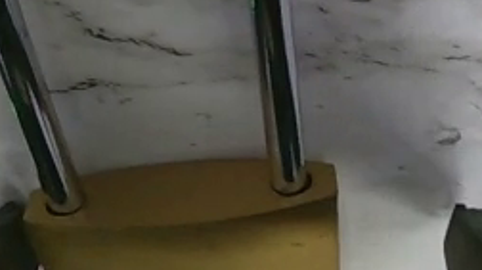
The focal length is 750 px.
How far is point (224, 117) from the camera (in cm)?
13.6
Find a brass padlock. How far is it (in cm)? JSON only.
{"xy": [182, 263], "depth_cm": 13.7}
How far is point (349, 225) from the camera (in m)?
0.16
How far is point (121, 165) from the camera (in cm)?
14.2
